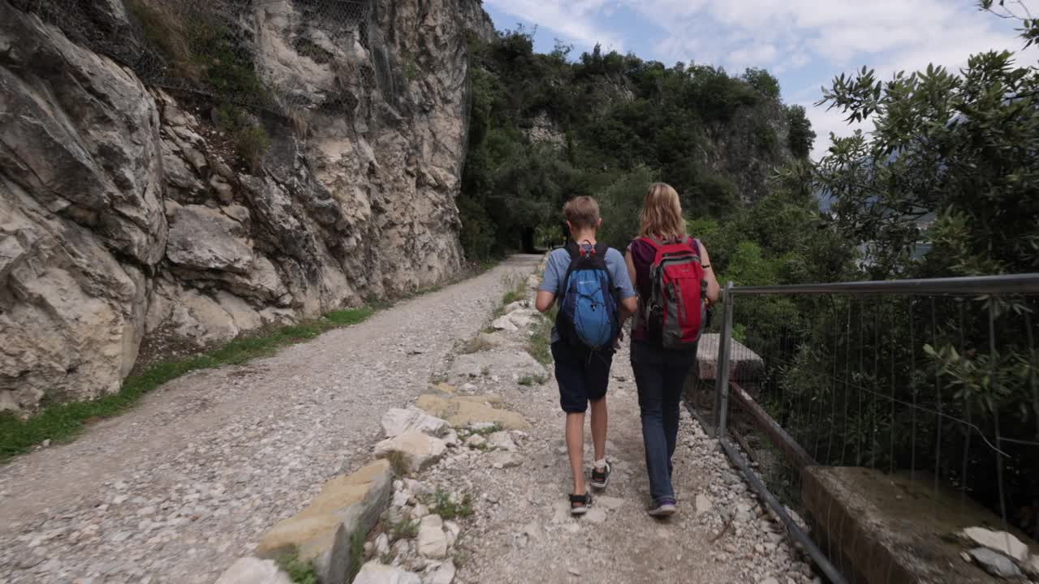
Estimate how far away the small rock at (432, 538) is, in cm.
261.9
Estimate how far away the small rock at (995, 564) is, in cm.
162.7
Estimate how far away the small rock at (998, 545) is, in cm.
165.9
